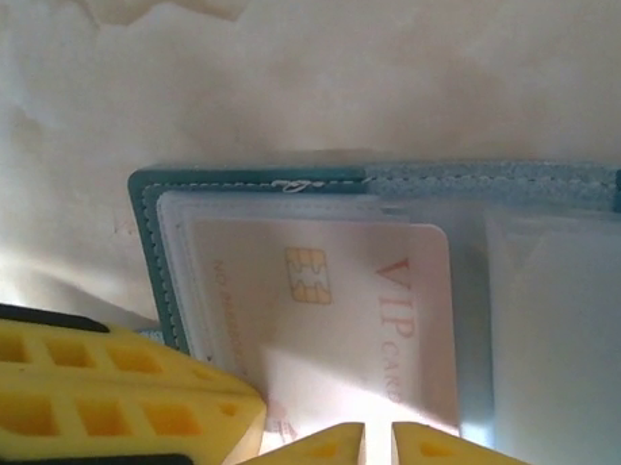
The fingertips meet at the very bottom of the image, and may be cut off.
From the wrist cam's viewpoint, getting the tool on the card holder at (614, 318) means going up.
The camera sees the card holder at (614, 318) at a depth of 3.5 inches.
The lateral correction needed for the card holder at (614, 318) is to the right.
